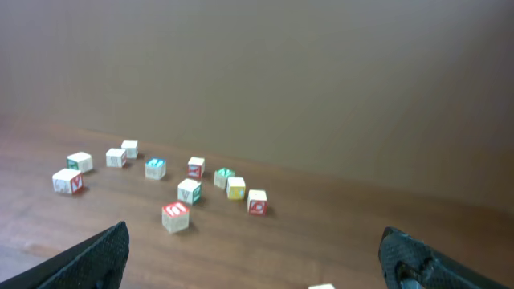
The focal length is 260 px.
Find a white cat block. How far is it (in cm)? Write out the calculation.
Location: (68, 183)
Edge pixels: (67, 168), (67, 193)
Size in pixels = 193 - 168 = 25 px
True size ~ 4.2 cm
Distance from the camera = focal length * true size / size in pixels = 260 * 4.2 / 25 = 43.7 cm
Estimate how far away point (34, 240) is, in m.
0.339
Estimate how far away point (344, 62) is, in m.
0.546
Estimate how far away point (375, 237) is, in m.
0.437
